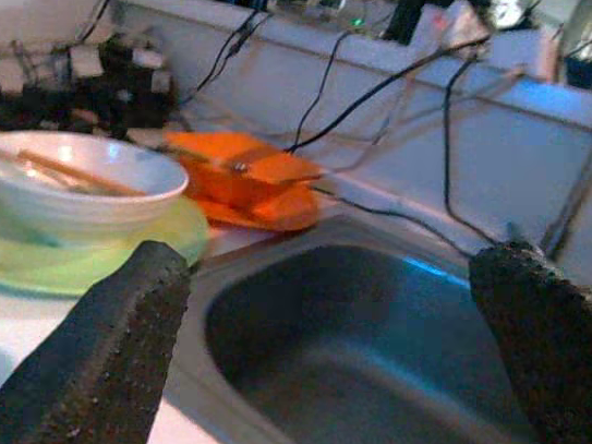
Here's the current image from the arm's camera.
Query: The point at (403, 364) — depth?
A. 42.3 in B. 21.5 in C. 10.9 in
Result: B.
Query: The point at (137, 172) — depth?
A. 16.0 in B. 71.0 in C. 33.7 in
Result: A.
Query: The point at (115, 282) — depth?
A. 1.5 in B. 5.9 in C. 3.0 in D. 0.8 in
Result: C.
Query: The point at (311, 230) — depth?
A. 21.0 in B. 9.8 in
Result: A.
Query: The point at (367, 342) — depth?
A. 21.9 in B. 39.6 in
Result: A.
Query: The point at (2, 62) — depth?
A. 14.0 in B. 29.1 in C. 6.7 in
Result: B.
